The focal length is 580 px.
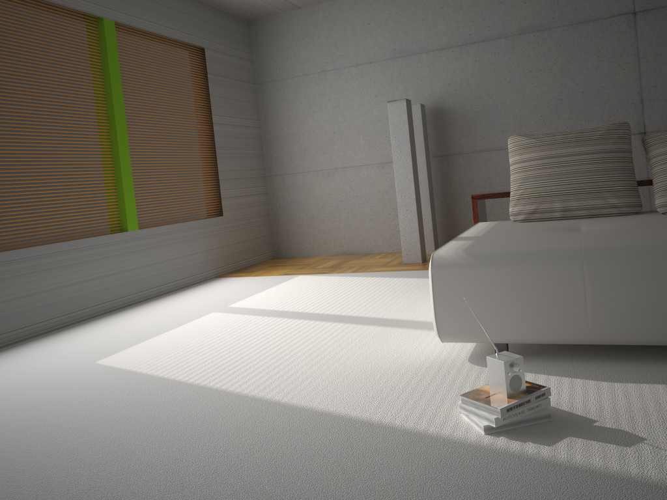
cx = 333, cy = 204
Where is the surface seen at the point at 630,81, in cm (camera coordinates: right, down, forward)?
(303, -126, 588)

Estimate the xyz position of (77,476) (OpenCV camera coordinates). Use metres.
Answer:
(-0.88, 0.93, 1.97)

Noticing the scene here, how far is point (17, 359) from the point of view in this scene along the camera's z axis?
3.67 m

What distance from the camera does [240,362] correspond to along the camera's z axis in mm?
3098

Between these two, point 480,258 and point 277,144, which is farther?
point 277,144

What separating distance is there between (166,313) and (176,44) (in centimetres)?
325

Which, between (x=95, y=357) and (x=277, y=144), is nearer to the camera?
(x=95, y=357)

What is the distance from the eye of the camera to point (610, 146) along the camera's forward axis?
3.74 meters

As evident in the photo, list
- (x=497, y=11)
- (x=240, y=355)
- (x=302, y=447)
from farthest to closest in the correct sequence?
(x=497, y=11) > (x=240, y=355) > (x=302, y=447)

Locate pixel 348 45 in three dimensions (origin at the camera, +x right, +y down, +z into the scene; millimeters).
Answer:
(187, -1940, 7036)

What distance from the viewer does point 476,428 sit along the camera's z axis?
2013 millimetres

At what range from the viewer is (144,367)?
319 cm

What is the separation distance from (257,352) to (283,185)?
14.5ft

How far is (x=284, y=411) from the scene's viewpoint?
92.6 inches

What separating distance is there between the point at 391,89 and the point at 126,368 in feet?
15.4

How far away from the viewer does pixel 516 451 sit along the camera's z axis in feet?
5.98

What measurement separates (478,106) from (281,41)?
2.66 m

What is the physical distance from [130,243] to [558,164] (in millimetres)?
3688

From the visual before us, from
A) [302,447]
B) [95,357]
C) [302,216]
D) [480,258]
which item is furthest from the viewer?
[302,216]

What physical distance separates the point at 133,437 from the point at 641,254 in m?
2.19

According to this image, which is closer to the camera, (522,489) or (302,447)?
(522,489)

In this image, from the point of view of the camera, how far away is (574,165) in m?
3.73

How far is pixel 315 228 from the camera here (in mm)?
7388
